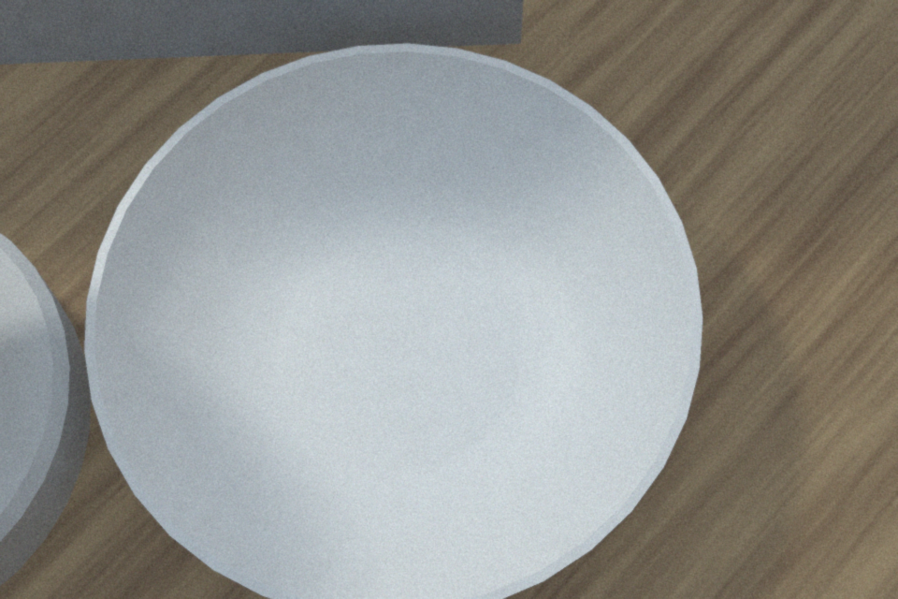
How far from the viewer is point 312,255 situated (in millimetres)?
490

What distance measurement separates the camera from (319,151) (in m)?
0.490

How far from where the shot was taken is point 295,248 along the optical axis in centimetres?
49.1

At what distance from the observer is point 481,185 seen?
0.491 meters

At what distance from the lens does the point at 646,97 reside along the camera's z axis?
51.5 cm

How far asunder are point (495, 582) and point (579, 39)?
20.7cm

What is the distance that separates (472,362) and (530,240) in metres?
0.046

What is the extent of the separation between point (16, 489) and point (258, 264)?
0.355 feet

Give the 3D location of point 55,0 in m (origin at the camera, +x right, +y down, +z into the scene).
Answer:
(-0.131, -0.100, 0.489)

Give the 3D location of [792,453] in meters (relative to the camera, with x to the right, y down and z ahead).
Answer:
(0.109, 0.049, 0.466)

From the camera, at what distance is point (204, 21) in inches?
19.86

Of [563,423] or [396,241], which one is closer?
[563,423]

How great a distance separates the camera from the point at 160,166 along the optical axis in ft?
1.522

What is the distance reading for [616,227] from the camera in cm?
47.0

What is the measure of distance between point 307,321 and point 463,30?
0.390 feet

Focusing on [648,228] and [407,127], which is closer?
[648,228]

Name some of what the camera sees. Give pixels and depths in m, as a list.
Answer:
- bowl [393,328]: 0.480 m
